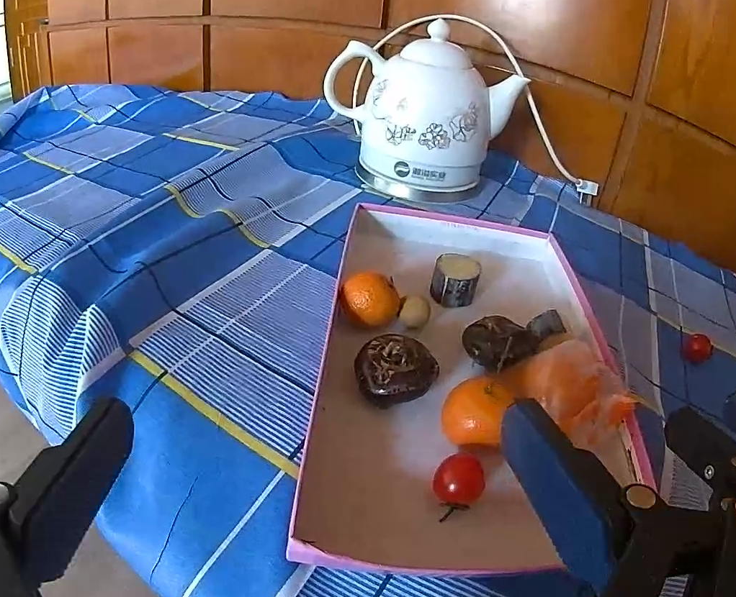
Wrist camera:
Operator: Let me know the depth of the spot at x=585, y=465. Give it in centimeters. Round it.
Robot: around 8 centimeters
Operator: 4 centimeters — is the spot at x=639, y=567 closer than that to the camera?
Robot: no
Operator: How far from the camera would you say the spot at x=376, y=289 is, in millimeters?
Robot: around 282 millimeters
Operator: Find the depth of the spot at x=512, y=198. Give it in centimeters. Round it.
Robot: around 52 centimeters
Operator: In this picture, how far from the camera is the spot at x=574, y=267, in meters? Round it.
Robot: around 0.41 meters
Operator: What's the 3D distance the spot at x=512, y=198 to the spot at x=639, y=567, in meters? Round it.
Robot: around 0.51 meters
